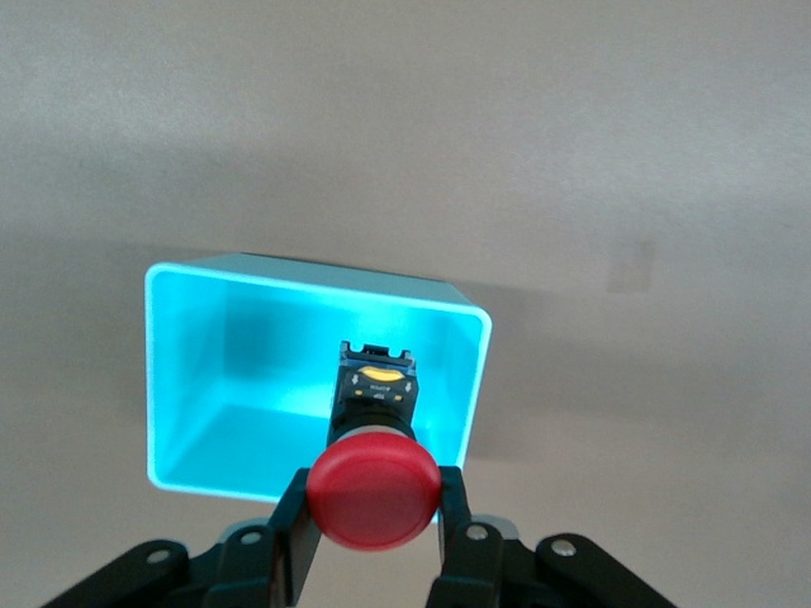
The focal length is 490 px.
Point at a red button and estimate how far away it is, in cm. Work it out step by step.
Pixel: (375, 481)
Endpoints: (307, 491), (439, 491)
Size in pixels = 439 − 307 = 132 px
Actual size ≈ 3.7 cm
Depth = focal length × actual size ÷ size in pixels = 490 × 3.7 ÷ 132 = 13.7 cm
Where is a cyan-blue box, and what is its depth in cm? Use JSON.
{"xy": [246, 329], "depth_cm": 27.8}
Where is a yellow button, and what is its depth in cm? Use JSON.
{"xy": [378, 374], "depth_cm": 16.8}
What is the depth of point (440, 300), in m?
0.206
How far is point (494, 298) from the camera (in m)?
0.274
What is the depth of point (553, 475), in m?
0.307
